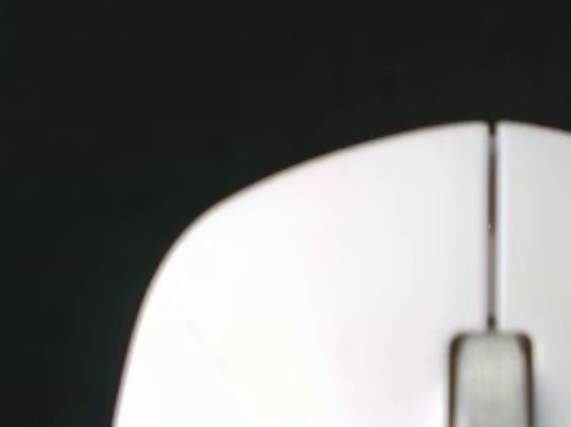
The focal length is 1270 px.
How much is the distance from point 385,263 to point 371,5 (millimetres)? No need to be exact. Just the number.
30

How far from the camera would you say point 385,263 is (millimetres)? No need to be exact. Just the number.
93

Less than 90 millimeters from the camera: is that where point 250,85 is? Write 1 for yes and 0 for no.
0

I need to know which of point 474,335 and point 371,5 is farther from the camera.
point 371,5

Quick one: depth of point 328,320 (millimetres)? No need to be exact. Just the number.
93

I'd like the distance from the camera to point 500,248. I need it in millimetres. No need to be exact. Just the number.
92

Point 242,415: less than 70 millimeters from camera? Write 1 for yes and 0 for no.
0

